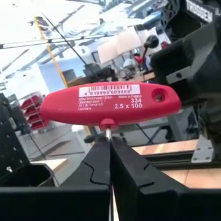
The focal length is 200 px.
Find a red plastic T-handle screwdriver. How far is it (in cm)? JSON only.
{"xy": [110, 106], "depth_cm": 10.8}
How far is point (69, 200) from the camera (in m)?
0.035
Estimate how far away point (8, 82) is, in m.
3.732
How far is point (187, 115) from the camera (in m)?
2.305
